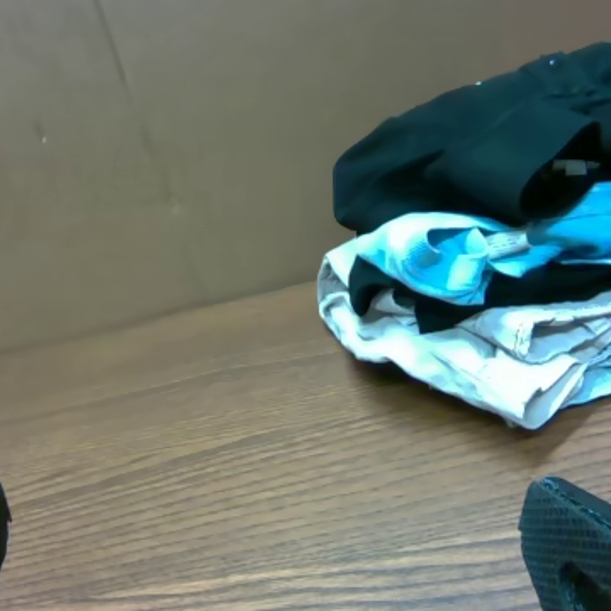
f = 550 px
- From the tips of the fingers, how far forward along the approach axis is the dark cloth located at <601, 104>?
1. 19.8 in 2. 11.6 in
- 2. 11.6 in
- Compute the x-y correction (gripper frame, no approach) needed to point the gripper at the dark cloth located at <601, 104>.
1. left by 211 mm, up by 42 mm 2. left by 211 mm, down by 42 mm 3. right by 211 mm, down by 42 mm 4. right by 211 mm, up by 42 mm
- 4. right by 211 mm, up by 42 mm
